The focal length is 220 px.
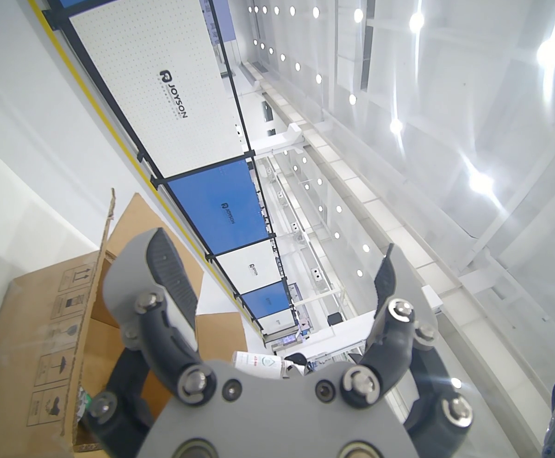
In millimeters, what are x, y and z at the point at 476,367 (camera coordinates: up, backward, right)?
(-2822, -4066, 4033)

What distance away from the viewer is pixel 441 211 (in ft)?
14.91

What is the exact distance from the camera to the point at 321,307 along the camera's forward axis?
6.59m

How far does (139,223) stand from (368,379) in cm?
42.1

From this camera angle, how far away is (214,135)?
89.28 inches

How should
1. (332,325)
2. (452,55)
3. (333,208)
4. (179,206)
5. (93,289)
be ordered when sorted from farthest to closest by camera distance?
(333,208) > (332,325) > (452,55) > (179,206) > (93,289)

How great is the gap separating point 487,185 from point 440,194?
35.66 inches

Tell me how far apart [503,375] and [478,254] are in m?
2.29

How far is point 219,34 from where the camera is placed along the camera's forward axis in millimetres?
1800

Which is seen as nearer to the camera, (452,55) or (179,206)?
(179,206)

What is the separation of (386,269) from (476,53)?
505.4cm

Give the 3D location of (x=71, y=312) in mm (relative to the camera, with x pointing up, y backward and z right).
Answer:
(-98, -246, -243)

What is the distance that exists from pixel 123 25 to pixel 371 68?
5222mm

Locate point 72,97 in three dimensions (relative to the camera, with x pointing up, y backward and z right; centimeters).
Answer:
(93.5, -148.5, -145.4)

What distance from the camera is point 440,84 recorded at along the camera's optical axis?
3784 millimetres

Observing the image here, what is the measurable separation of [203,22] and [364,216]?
5539 millimetres

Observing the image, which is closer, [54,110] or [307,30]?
[54,110]

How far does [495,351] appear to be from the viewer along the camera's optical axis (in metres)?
3.82

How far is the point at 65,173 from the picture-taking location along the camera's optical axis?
1.27 meters

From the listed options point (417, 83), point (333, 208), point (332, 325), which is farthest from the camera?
point (333, 208)

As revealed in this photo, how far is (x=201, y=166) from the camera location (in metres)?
2.45

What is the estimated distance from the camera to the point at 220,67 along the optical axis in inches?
77.98

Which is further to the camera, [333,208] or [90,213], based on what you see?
[333,208]
